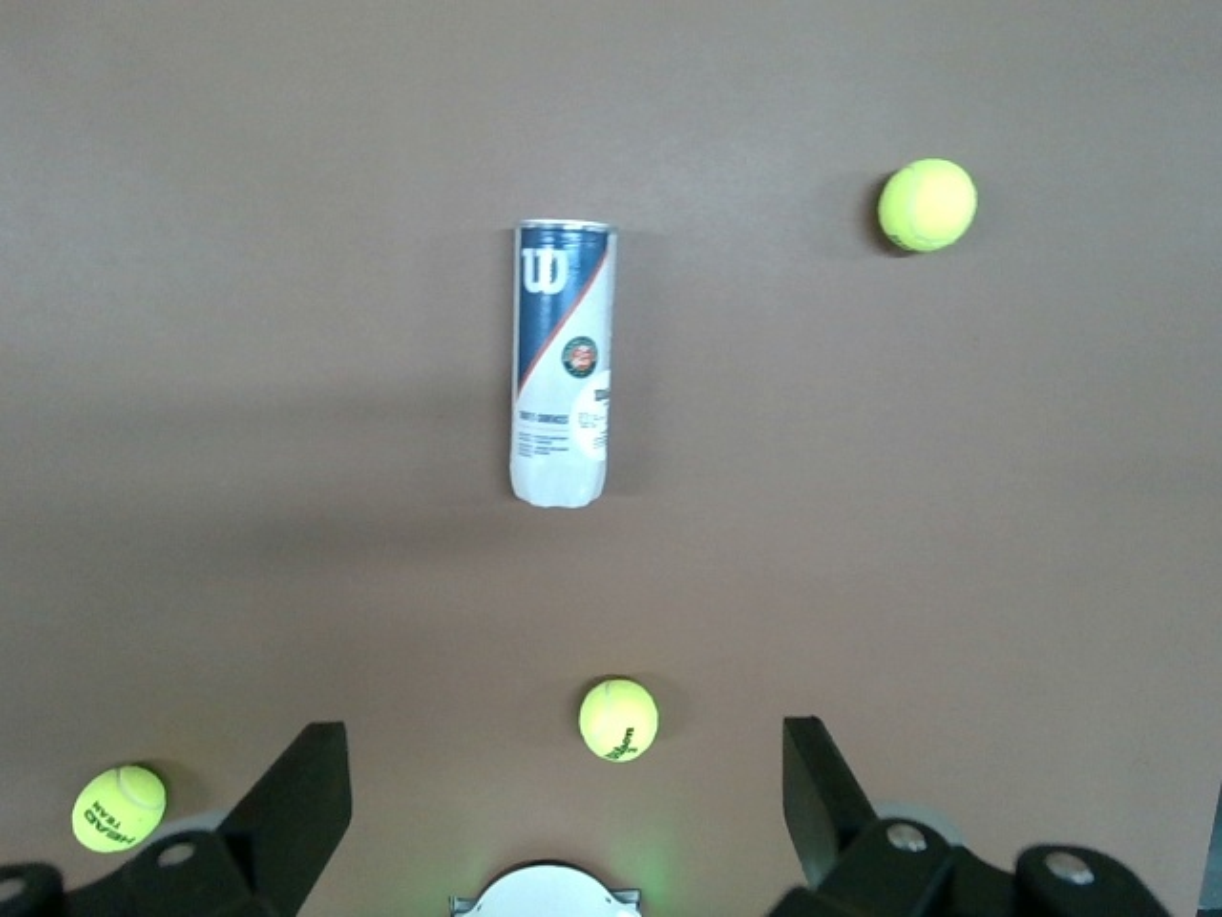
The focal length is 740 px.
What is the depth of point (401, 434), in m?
0.609
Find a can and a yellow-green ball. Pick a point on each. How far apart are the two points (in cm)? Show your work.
Can: at (562, 256), depth ~ 51.5 cm
Yellow-green ball: at (927, 205), depth ~ 52.7 cm
Gap across the image ~ 26.4 cm
Depth gap = 52.7 - 51.5 = 1.2 cm
Distance = sqrt(gap across the image**2 + depth gap**2) = sqrt(26.4**2 + 1.2**2) = 26.4 cm
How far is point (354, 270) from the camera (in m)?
0.574
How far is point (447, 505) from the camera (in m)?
0.627
